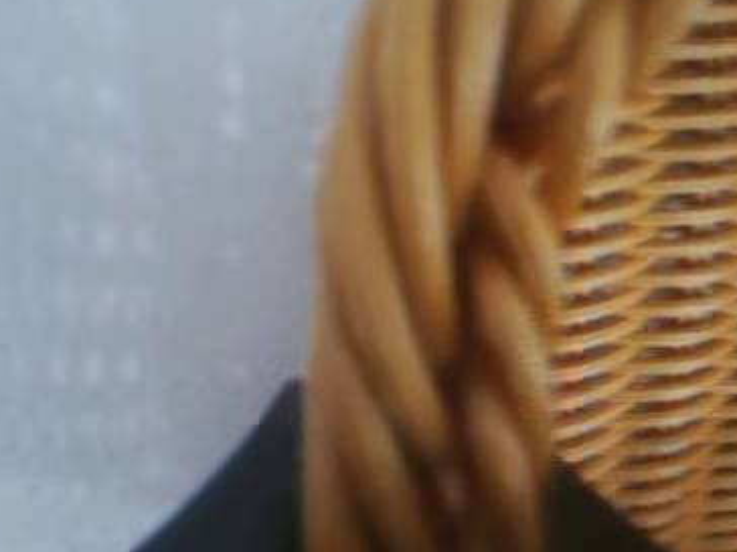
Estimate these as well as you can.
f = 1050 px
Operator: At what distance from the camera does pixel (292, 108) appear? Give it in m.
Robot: roughly 0.17 m
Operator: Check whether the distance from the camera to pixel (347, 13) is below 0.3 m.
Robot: yes
